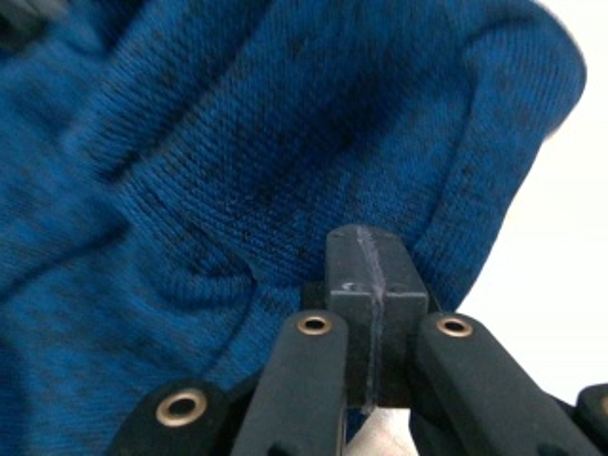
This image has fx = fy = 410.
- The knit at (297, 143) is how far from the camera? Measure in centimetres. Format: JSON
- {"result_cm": 12.8}
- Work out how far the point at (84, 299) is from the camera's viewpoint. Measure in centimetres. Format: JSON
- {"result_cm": 15.3}
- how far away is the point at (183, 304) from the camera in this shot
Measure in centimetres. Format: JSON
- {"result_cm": 13.9}
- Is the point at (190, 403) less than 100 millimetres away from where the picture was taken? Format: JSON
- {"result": true}
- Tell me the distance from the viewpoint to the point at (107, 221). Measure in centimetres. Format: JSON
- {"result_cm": 16.3}
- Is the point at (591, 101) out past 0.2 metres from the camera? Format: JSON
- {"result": false}
